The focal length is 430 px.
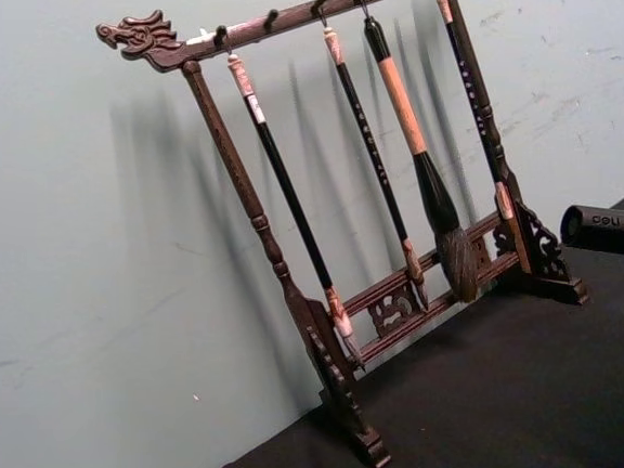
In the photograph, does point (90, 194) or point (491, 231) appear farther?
point (491, 231)

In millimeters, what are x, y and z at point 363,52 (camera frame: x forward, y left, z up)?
(384, -47, 165)

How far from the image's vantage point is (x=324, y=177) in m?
0.394

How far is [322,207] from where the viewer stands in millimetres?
399

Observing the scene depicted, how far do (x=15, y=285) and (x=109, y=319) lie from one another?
0.073 m

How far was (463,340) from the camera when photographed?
0.410 m

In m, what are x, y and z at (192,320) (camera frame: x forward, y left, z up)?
(0.378, 0.105, -0.076)

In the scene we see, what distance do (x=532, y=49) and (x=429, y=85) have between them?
136mm

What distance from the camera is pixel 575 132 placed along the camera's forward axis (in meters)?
0.487

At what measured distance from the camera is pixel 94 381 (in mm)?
359

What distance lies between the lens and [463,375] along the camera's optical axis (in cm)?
37.7

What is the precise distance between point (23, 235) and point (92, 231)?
0.156 ft

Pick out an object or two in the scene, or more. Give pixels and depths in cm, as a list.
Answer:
- tall dark wooden brush rack (312, 319): 31.6 cm

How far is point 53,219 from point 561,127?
0.519 meters

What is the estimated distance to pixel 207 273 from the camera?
37.5 cm

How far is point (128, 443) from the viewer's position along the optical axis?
37.8cm

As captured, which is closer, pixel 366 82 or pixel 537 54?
pixel 366 82

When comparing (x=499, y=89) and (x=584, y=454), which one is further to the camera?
(x=499, y=89)
